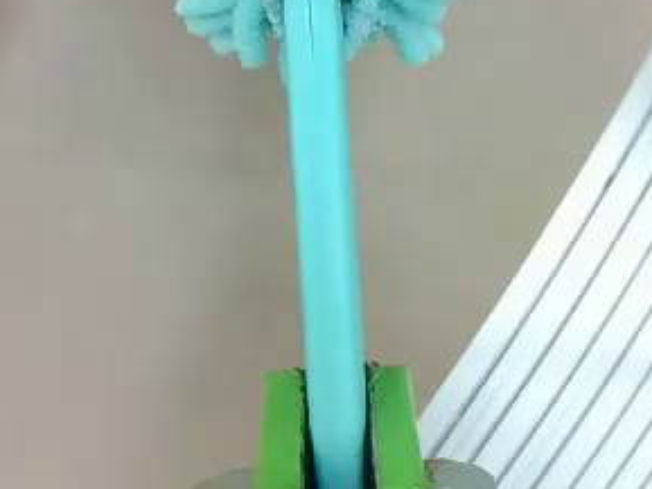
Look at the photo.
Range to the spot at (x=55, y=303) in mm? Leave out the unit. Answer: 446
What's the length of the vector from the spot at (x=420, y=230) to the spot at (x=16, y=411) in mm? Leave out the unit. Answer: 256
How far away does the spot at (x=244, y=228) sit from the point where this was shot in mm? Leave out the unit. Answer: 453
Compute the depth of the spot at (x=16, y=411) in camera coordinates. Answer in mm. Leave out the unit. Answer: 449
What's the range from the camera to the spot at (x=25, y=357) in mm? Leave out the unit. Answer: 447
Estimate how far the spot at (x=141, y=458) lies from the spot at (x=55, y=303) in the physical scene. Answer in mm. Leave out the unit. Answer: 103
